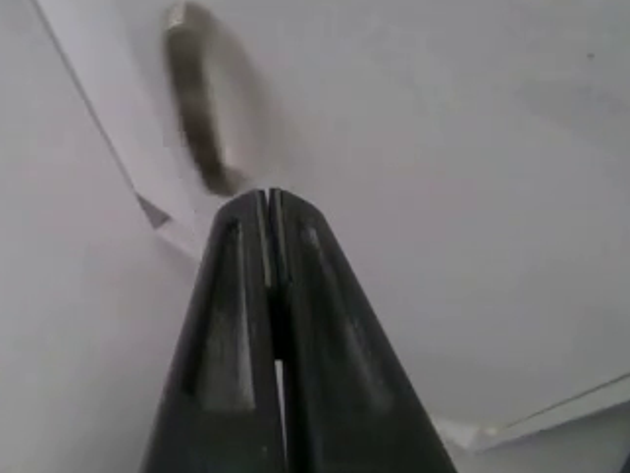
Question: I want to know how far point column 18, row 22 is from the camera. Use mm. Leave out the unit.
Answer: 1192

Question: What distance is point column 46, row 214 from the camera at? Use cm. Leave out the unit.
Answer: 104.8

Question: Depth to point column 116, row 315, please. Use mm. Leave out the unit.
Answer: 969

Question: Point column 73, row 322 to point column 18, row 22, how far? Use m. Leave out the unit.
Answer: 0.634

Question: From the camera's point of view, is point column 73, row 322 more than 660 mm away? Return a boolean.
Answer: True

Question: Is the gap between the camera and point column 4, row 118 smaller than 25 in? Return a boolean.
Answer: False

